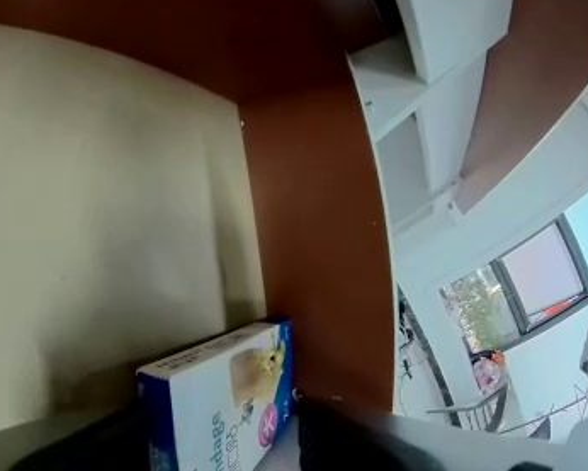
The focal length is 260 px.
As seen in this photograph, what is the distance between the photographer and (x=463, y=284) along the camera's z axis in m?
2.629

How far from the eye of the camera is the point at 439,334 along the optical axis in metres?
2.630

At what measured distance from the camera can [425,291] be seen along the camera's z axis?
271.3 cm

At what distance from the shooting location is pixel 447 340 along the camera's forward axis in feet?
8.519

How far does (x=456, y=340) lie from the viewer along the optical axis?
8.447ft

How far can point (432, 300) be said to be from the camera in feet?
8.841

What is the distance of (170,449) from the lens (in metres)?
0.064

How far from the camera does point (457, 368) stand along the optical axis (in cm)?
250.9
